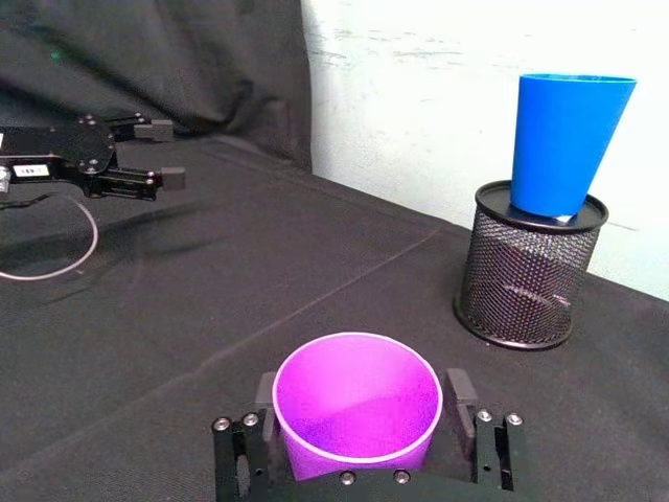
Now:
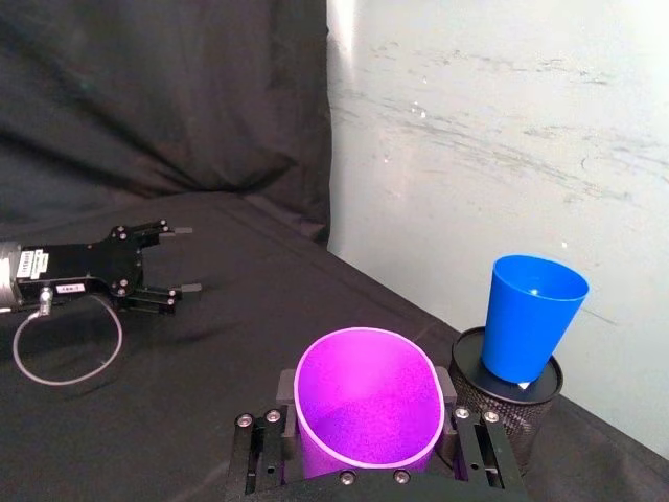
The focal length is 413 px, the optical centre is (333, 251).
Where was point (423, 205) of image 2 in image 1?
[419, 139]
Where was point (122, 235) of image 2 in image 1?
[91, 122]
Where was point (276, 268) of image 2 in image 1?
[268, 192]
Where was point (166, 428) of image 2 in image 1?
[153, 323]
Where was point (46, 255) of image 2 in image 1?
[1, 135]
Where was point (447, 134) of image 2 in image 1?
[440, 55]
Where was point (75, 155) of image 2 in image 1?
[42, 93]
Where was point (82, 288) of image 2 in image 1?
[45, 171]
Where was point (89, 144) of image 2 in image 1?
[57, 81]
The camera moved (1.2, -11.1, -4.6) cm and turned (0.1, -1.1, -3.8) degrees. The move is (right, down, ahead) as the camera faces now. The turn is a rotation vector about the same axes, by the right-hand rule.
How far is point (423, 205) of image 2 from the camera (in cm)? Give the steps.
Match in image 1: (419, 139)
Lens distortion: small
Without the rotation = (419, 139) rotated by (-0.1, 1.1, 3.8) degrees = (435, 146)
Shift in y = 146 − 205 = -59 px
Pixels from centre = 146 − 251 = -105 px
Depth = (focal length × move down − pixels from centre × move ahead) / shift = (413 × (-11.1) − (-105) × (-4.6)) / (-59) = (-4584.3 − 483) / (-59) = -5067.3 / (-59) = 85.9 cm
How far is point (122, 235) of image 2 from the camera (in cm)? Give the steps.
Match in image 1: (91, 122)
Lens distortion: small
Without the rotation = (91, 122) rotated by (-0.1, 1.1, 3.8) degrees = (111, 109)
Shift in y = 109 − 235 = -126 px
Pixels from centre = 109 − 251 = -142 px
Depth = (focal length × move down − pixels from centre × move ahead) / shift = (413 × (-11.1) − (-142) × (-4.6)) / (-126) = (-4584.3 − 653.2) / (-126) = -5237.5 / (-126) = 41.6 cm
